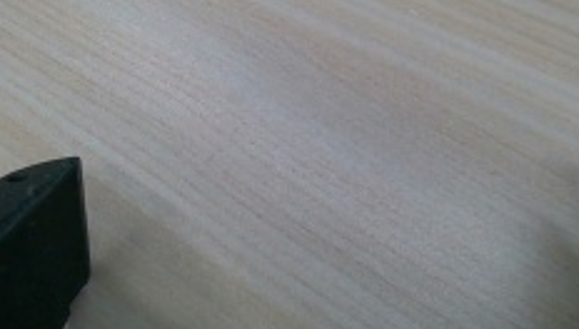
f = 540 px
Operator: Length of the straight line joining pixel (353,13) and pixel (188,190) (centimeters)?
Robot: 5.7 centimeters
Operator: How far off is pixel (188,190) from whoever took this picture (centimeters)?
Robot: 10.8 centimeters
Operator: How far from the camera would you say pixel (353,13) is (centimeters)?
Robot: 12.6 centimeters
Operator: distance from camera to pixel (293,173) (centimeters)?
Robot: 11.0 centimeters
